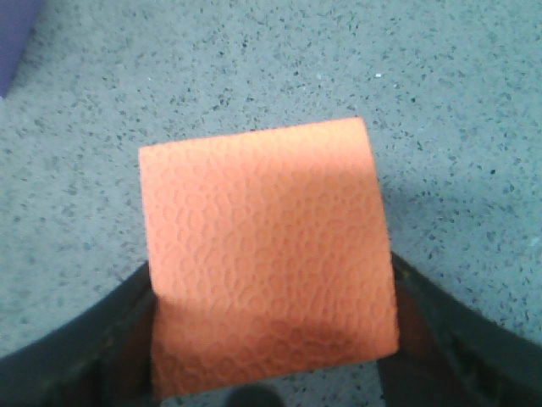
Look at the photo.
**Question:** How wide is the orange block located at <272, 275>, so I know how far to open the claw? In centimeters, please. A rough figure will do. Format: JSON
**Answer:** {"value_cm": 5}

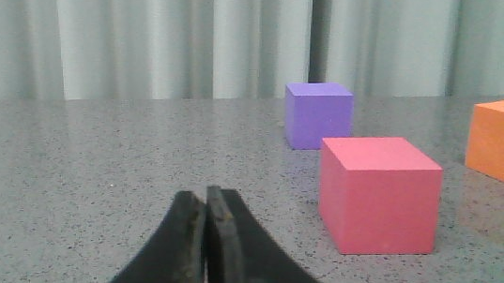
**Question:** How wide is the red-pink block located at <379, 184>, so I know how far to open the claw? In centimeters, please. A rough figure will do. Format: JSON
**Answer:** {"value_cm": 8}

